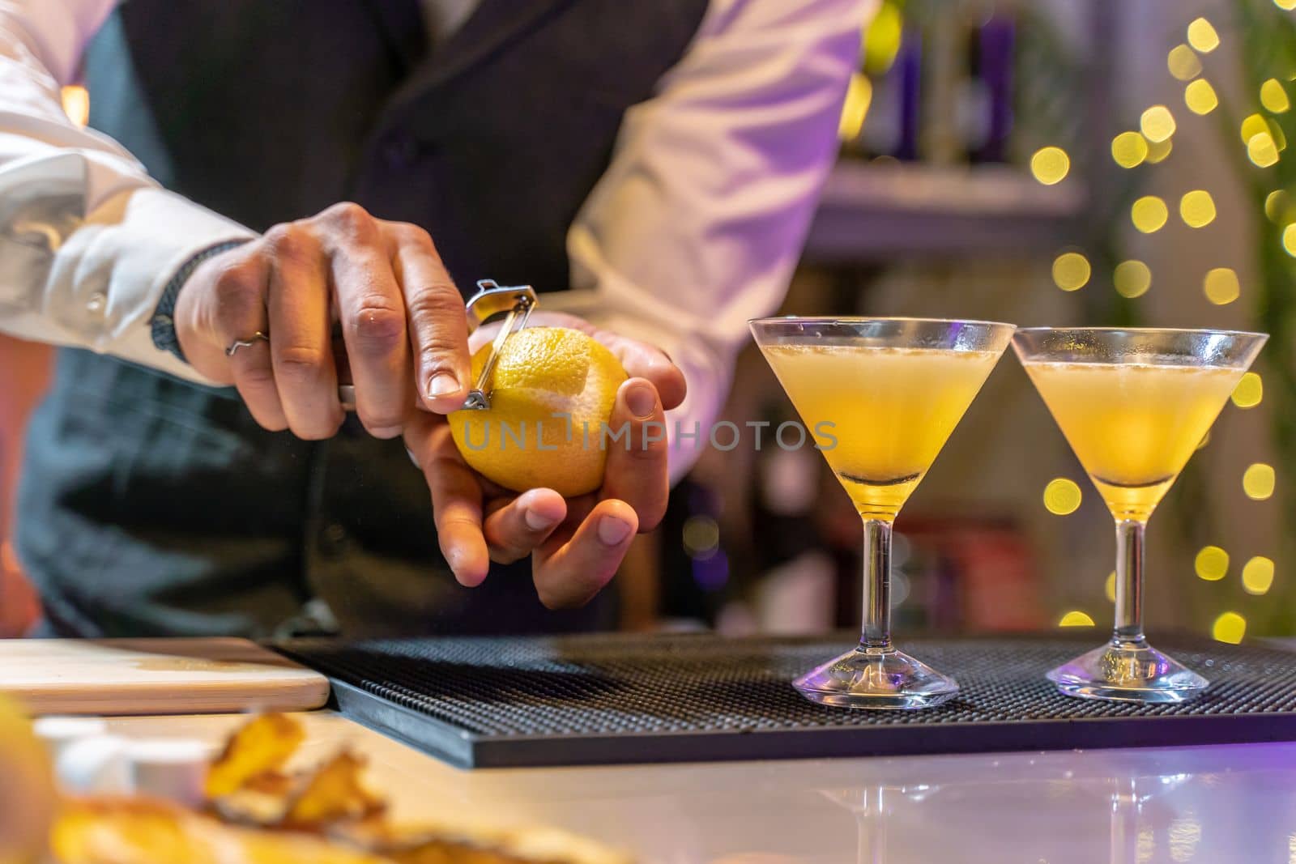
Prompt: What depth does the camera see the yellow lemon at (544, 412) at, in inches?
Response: 34.2 in.

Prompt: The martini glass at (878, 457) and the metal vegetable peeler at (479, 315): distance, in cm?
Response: 18.5 cm.

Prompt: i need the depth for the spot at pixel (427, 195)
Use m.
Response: 1.165 m.

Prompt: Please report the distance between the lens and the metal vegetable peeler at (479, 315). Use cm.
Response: 93.0 cm.

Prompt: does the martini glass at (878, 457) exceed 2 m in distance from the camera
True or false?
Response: False.

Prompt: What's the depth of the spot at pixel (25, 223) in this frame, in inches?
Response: 38.3 in.

